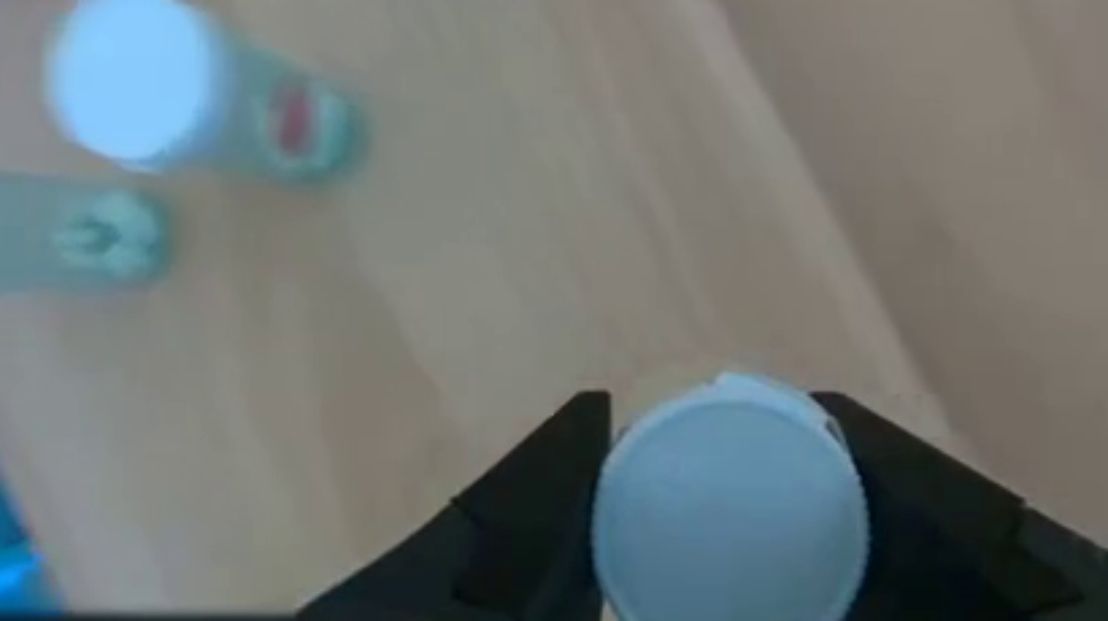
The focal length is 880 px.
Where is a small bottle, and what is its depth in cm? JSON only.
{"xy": [174, 98], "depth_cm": 13.2}
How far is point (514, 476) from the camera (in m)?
0.078
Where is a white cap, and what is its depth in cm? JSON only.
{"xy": [728, 506], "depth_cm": 8.2}
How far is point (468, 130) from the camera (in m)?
0.191
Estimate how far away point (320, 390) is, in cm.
19.7
